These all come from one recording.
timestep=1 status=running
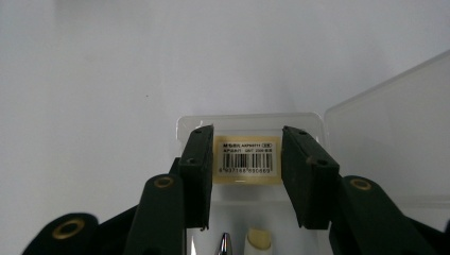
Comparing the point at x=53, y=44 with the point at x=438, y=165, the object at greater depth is the point at x=53, y=44.
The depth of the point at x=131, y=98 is 149 mm.
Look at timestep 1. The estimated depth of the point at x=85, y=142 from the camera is 142 mm.
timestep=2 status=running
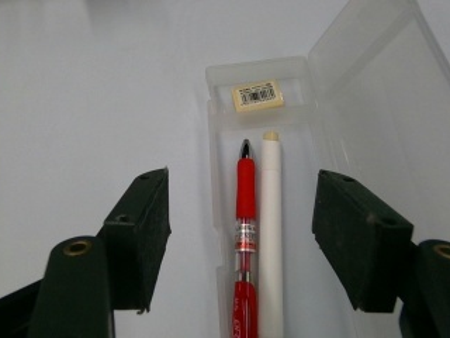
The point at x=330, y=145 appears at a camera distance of 206 mm.
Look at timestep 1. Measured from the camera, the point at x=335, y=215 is 66 mm away.
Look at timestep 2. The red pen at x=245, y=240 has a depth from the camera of 171 mm.
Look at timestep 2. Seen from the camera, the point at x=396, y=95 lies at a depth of 148 mm.
